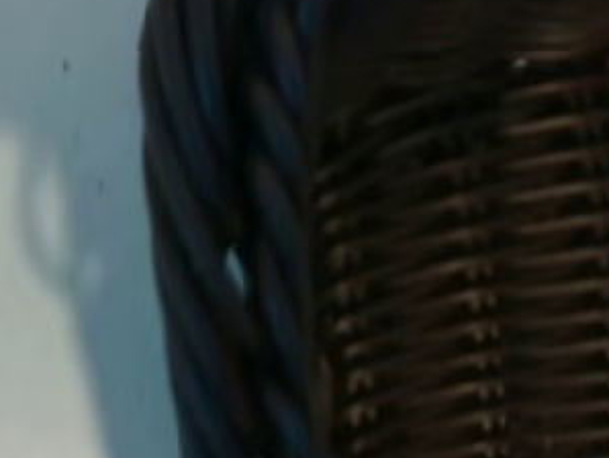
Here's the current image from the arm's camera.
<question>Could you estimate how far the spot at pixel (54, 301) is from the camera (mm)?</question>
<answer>184 mm</answer>
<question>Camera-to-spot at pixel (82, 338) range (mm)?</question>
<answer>186 mm</answer>
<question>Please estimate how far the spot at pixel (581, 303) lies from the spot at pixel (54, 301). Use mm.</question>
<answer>97 mm</answer>
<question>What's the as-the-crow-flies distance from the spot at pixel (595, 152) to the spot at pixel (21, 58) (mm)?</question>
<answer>104 mm</answer>
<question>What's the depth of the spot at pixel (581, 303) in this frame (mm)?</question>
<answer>202 mm</answer>
